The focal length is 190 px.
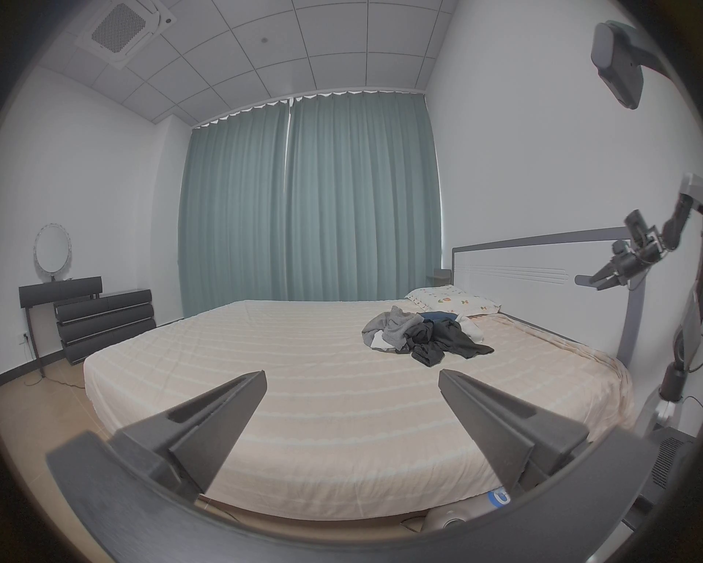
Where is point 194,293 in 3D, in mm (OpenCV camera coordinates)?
(-2059, 165, 2081)

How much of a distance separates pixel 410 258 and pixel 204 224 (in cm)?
254.7

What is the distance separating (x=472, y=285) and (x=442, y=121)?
171.2cm

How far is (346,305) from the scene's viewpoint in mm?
1524

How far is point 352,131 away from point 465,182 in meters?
1.375

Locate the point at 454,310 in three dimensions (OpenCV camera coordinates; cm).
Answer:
(60.8, 17.1, 102.1)

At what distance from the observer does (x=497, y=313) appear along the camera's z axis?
3.167 ft

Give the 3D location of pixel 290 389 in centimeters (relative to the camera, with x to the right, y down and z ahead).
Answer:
(-16.3, 29.3, 46.1)

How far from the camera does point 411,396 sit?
1.394 ft

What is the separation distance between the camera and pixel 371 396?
43.6cm

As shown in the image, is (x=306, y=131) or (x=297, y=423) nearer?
(x=297, y=423)

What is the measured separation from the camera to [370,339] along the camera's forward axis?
750mm

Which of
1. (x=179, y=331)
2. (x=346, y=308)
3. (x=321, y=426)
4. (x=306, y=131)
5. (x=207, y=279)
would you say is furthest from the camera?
(x=207, y=279)

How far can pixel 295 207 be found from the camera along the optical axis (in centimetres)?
193.1

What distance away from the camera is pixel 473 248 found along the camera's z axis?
1252 millimetres

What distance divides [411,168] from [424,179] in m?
0.191

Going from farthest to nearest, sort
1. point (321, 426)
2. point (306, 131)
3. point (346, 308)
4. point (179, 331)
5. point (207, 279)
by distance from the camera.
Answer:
1. point (207, 279)
2. point (306, 131)
3. point (346, 308)
4. point (179, 331)
5. point (321, 426)

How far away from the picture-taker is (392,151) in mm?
1830

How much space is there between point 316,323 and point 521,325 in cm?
109.8

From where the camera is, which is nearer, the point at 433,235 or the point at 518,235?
the point at 518,235

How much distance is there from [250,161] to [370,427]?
2.652 meters

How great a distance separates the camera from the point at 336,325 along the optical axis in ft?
3.289
